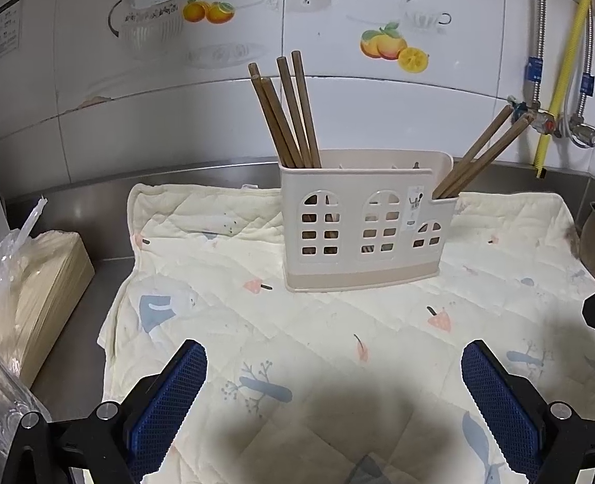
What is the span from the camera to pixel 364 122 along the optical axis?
40.3 centimetres

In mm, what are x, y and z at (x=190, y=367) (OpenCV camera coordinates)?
(-37, 42, 97)

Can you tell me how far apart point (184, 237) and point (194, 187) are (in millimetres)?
68

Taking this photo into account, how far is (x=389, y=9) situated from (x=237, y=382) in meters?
0.459

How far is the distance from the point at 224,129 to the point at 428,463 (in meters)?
0.418

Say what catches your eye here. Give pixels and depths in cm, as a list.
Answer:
- cream plastic utensil holder (363, 230): 31.4 cm
- quilted cloth (331, 359): 26.9 cm

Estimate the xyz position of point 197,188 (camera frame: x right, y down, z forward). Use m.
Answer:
(-0.124, -0.066, 0.377)

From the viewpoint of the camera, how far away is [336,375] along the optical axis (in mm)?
253

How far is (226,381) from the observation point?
0.814 ft

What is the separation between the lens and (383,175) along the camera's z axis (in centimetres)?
28.1

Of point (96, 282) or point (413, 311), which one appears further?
point (96, 282)

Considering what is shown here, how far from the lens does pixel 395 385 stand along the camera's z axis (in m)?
0.241

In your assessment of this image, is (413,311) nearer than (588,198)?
Yes

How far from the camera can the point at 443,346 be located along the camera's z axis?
27.1cm

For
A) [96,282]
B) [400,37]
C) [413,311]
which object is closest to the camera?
[413,311]

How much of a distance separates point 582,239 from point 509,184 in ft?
0.538

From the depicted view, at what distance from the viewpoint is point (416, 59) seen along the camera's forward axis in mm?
359

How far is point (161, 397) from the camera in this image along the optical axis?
0.077 meters
